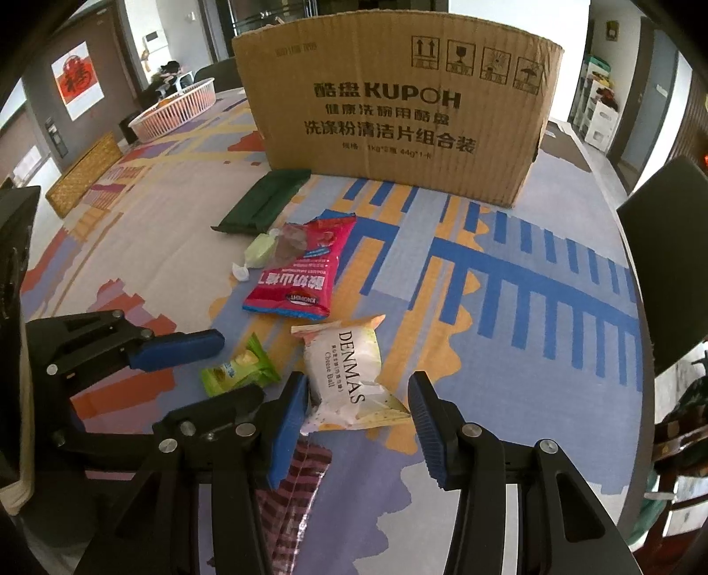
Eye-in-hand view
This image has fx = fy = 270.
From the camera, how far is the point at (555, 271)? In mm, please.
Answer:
164
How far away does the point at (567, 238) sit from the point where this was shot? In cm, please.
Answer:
17.9
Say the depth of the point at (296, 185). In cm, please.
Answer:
21.7
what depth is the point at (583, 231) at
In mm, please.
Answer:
183
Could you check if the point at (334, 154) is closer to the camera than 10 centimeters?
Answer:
no
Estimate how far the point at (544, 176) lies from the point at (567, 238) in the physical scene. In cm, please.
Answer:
10.2
